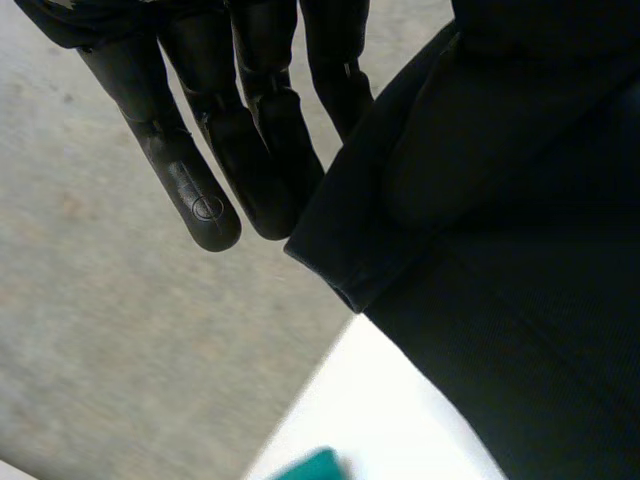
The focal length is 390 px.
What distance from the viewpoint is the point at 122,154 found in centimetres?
52.5

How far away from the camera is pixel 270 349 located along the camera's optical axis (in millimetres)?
568

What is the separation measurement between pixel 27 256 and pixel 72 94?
22.1 cm

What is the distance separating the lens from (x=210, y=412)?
55.7cm

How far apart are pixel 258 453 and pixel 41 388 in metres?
0.308

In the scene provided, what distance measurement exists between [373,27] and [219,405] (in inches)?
23.36

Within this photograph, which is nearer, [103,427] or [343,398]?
[343,398]

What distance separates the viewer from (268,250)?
0.562m

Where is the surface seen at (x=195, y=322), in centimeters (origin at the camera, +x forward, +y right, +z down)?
(54.9, -17.6, 11.1)

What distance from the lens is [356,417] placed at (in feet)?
1.260

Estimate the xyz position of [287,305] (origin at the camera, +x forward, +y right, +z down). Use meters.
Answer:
(0.569, -0.048, 0.090)

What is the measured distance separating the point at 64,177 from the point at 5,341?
0.229 meters

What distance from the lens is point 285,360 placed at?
57.2 centimetres

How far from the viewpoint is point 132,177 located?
52.8 centimetres

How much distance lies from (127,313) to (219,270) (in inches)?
5.35

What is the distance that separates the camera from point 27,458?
1.706 ft

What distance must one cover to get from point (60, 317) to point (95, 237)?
11.6 centimetres

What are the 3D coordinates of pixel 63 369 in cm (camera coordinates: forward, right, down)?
(52.3, -34.6, 17.0)

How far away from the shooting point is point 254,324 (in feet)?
1.845

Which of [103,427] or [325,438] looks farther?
[103,427]
